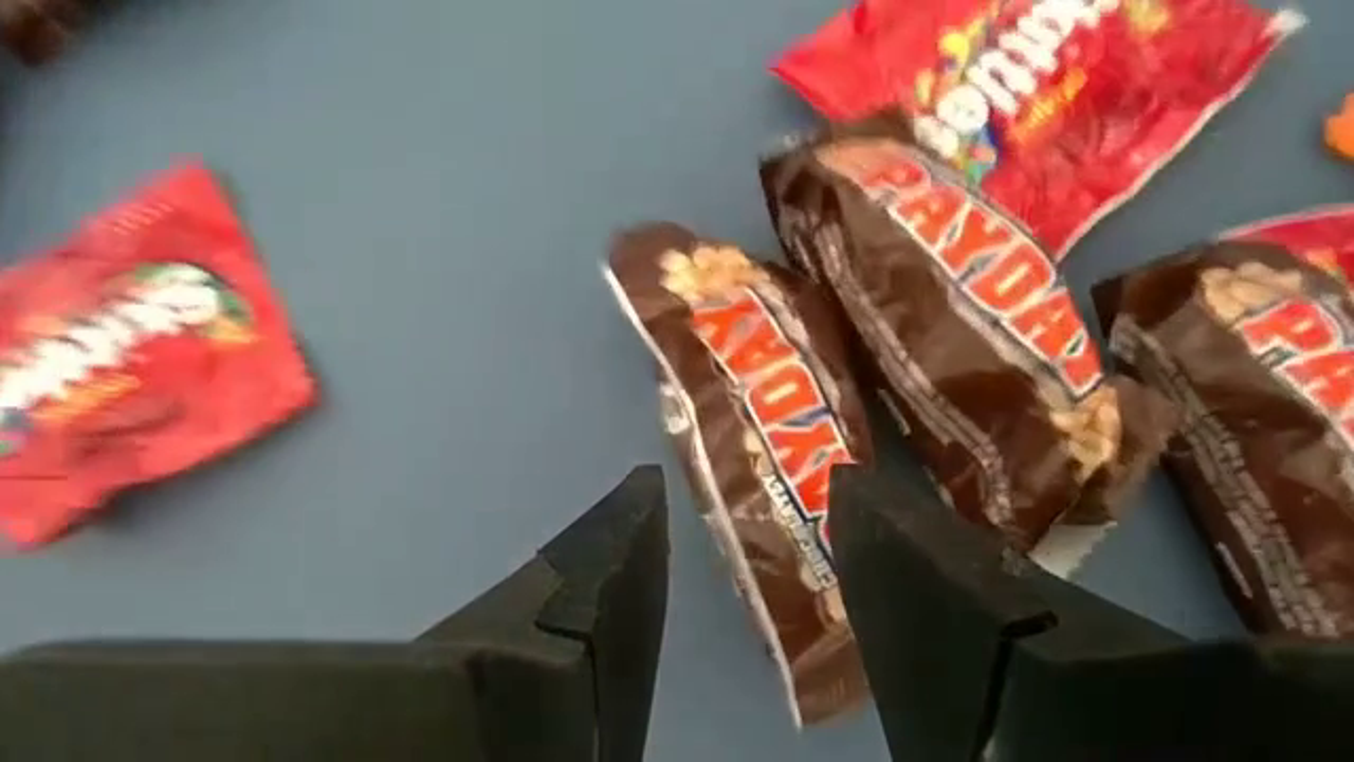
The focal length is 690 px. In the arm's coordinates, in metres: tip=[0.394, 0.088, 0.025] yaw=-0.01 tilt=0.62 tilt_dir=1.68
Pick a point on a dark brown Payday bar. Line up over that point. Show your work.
Dark brown Payday bar: pixel (752, 424)
Going straight down, the gripper lands at: (745, 512)
Offset right in the image ~ 0.002 m
Offset up in the image ~ 0.016 m
Image right, in the arm's axes = (cos(yaw), sin(yaw)) = (cos(-0.01), sin(-0.01)) = (1.000, -0.010)
Image up, in the arm's axes = (-sin(yaw), cos(yaw)) = (0.010, 1.000)
Move = offset right * image right + offset up * image up = 0.002 * (1.000, -0.010) + 0.016 * (0.010, 1.000) = (0.002, 0.016) m
Goal = tip + move = (0.394, 0.088) + (0.002, 0.016) = (0.396, 0.104) m
Length of the move = sqrt(0.002**2 + 0.016**2) = 0.016 m
Lined up already (within 0.02 m)? 0.016 < 0.02, so yes
